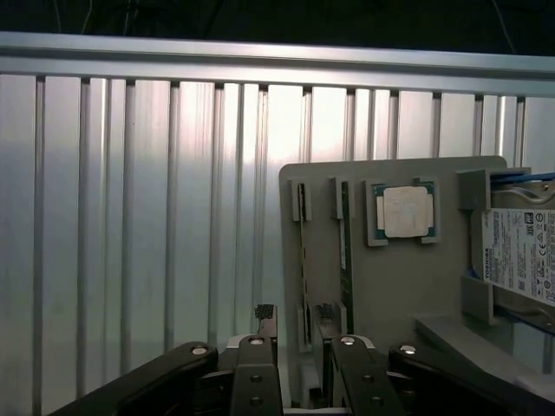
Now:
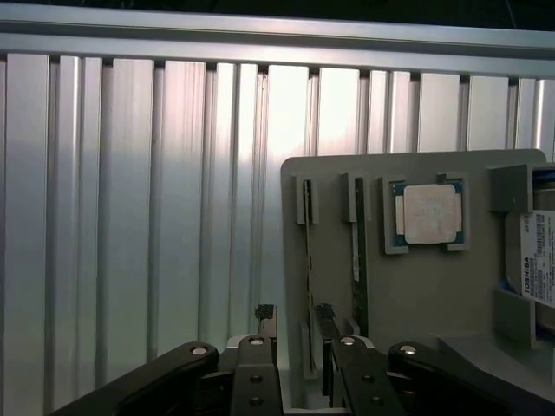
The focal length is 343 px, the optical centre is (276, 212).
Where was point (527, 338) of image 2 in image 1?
[486, 315]
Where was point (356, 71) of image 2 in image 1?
[344, 89]
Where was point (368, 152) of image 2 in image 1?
[354, 157]
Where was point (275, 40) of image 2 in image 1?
[274, 63]
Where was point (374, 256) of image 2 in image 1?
[358, 248]
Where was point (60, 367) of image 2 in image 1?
[90, 344]
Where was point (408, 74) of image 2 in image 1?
[387, 91]
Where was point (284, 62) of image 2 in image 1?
[281, 82]
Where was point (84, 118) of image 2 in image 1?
[110, 130]
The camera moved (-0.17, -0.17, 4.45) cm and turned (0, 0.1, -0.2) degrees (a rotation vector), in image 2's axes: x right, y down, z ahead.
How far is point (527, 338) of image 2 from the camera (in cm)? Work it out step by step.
Match in image 1: (486, 315)
Lens distortion: small
Corrected for the turn = (486, 315) rotated by (0, -0.1, 0.2) degrees = (485, 316)
Shift in x = 485 - 527 = -42 px
Pixels from centre = 485 - 276 = 209 px
Depth = (focal length × move right - pixels from centre × move ahead) / shift = (343 × (-0.17) - 209 × 4.45) / (-42) = (-58.31 - 930.05) / (-42) = -988.36 / (-42) = 23.5 cm
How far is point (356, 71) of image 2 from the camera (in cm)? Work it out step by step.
Match in image 1: (344, 89)
Lens distortion: small
Corrected for the turn = (344, 89) rotated by (0, -0.1, 0.2) degrees = (344, 89)
Shift in y = 89 - 71 = 18 px
Pixels from centre = 89 - 212 = -123 px
Depth = (focal length × move down - pixels from centre × move ahead) / shift = (343 × (-0.17) - (-123) × 4.45) / 18 = (-58.31 - (-547.35)) / 18 = 489.04 / 18 = 27.2 cm
